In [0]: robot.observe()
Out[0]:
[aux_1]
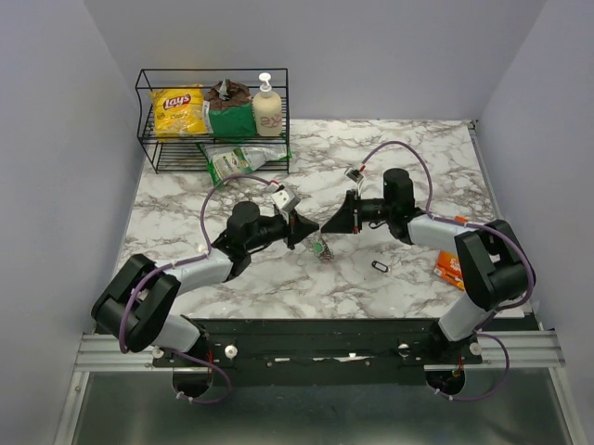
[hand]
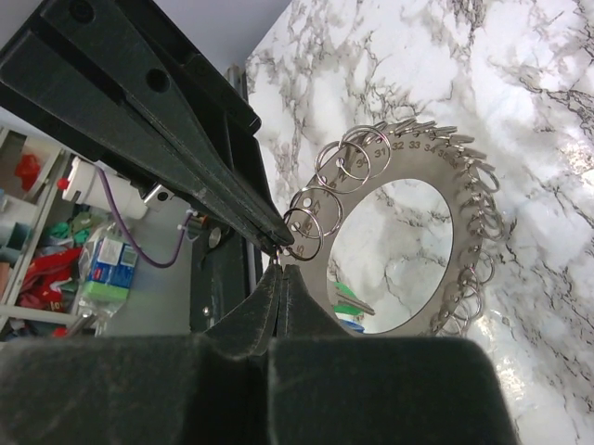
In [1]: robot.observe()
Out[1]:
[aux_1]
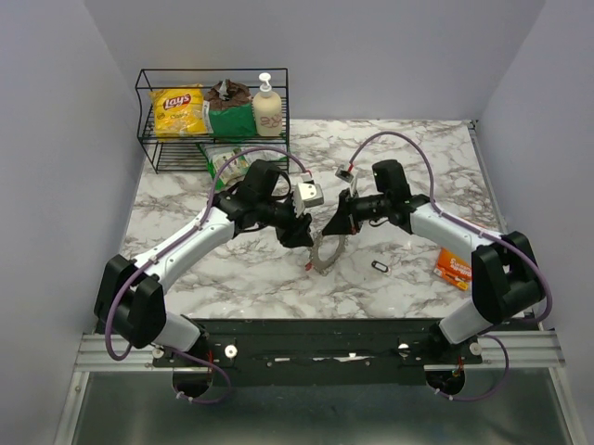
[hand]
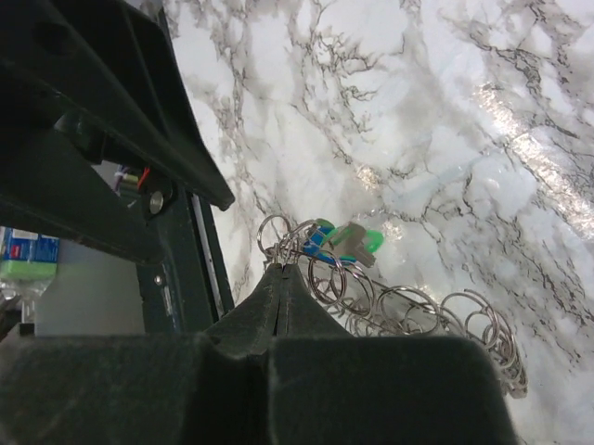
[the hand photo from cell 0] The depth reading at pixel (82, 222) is 2.23 metres.
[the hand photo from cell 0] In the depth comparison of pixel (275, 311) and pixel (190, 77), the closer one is pixel (275, 311).
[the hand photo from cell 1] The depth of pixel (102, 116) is 0.11 metres.
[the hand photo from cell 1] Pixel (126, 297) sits 0.50 metres from the camera.
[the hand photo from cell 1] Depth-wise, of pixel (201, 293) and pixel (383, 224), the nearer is pixel (383, 224).
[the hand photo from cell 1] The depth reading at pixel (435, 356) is 0.03 metres.
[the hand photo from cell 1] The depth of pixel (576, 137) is 0.21 metres.
